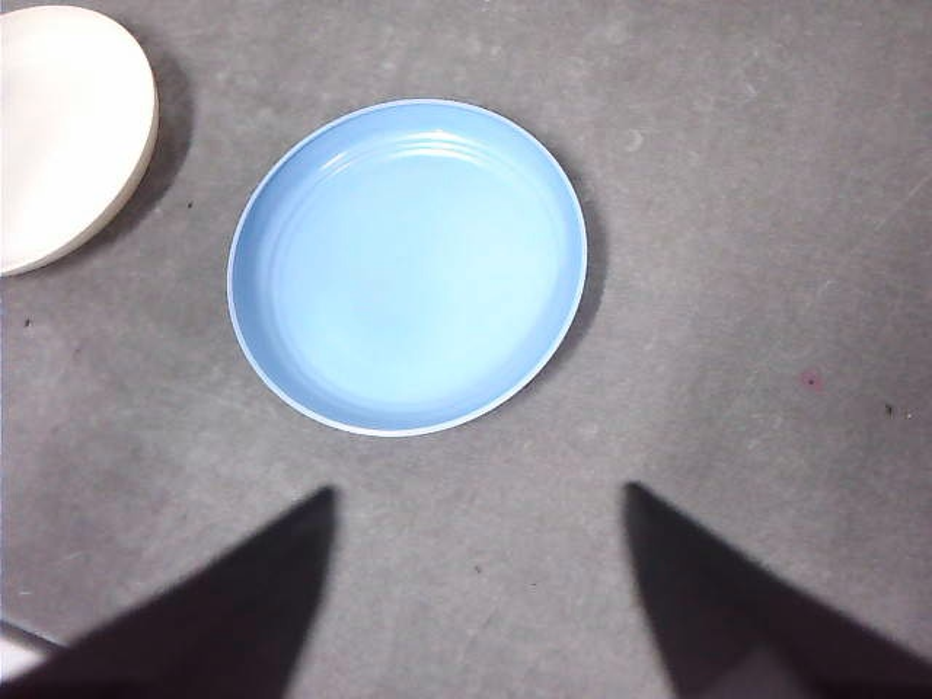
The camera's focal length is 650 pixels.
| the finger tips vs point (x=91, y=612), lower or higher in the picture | higher |
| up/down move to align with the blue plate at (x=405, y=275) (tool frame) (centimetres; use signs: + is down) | 2.6 |
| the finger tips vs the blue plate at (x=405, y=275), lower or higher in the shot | lower |
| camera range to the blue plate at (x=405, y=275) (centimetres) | 37.7 |
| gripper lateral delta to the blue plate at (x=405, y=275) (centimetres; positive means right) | -4.2 |
